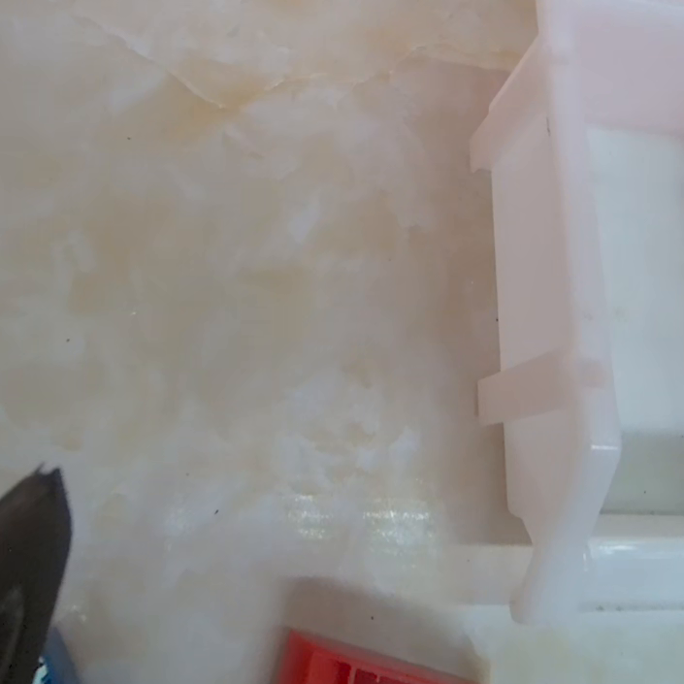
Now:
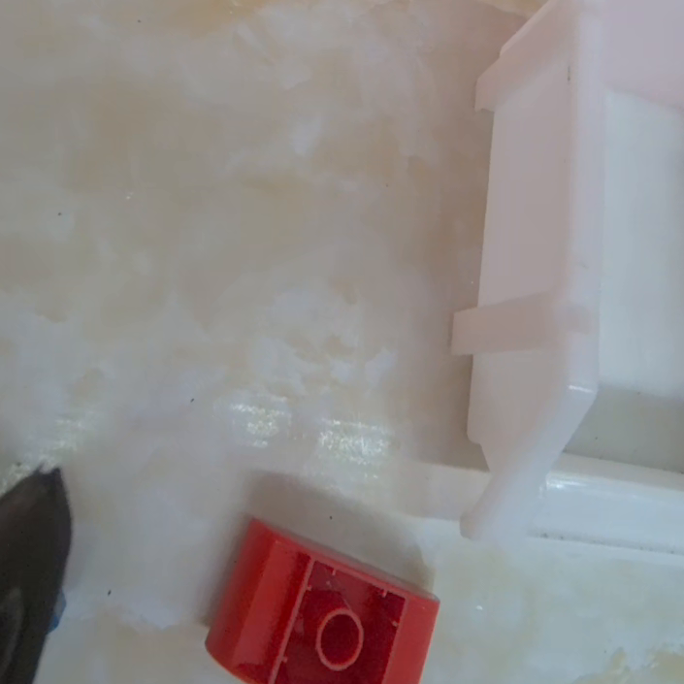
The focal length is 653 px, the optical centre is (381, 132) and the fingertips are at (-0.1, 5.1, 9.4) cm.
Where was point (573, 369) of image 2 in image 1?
[594, 427]
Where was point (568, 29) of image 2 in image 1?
[541, 82]
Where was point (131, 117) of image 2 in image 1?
[130, 233]
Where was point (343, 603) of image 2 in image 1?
out of view
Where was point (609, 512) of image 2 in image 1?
[665, 573]
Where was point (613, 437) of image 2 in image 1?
[659, 489]
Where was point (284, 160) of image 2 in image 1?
[285, 250]
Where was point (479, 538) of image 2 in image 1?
[531, 621]
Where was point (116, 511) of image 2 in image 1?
[150, 643]
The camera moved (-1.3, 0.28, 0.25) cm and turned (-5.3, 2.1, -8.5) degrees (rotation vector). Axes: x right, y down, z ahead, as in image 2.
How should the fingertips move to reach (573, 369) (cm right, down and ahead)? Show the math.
Match in image 1: (594, 427)
Lens distortion: small
Without the rotation = (594, 427) rotated by (5.3, -2.1, 8.5) degrees = (521, 379)
Parallax in x = 521 - 573 = -52 px
Pixels from centre = 521 - 381 = 140 px
Depth = (focal length * move right - pixels from centre * move ahead) / parallax = (653 * (-1.3) - 140 * 0.25) / (-52) = (-848.9 - 35) / (-52) = -883.9 / (-52) = 17.0 cm
Right of the camera: about 5.0 cm
Down from the camera: about 5.8 cm
Offset = (right, down, depth) - fingertips = (5.0, 5.8, 17.0) - (-0.1, 5.1, 9.4) = (5.1, 0.7, 7.6) cm
If I closed now, would that point be between the fingertips? no
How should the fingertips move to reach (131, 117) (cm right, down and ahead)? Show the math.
Match in image 1: (130, 233)
Lens distortion: small
Without the rotation = (130, 233) rotated by (5.3, -2.1, 8.5) degrees = (96, 133)
Parallax in x = 96 - 131 = -35 px
Pixels from centre = 96 - 381 = -285 px
Depth = (focal length * move right - pixels from centre * move ahead) / parallax = (653 * (-1.3) - (-285) * 0.25) / (-35) = (-848.9 - (-71.25)) / (-35) = -777.65 / (-35) = 22.2 cm
Right of the camera = (x - centre x) * depth / focal length = (131 - 381) * 22.2 / 653 = -8.5 cm
Down from the camera = (y - centre y) * depth / focal length = (117 - 132) * 22.2 / 653 = -0.5 cm
Offset = (right, down, depth) - fingertips = (-8.5, -0.5, 22.2) - (-0.1, 5.1, 9.4) = (-8.4, -5.6, 12.8) cm
If I closed now, would that point be between the fingertips? no
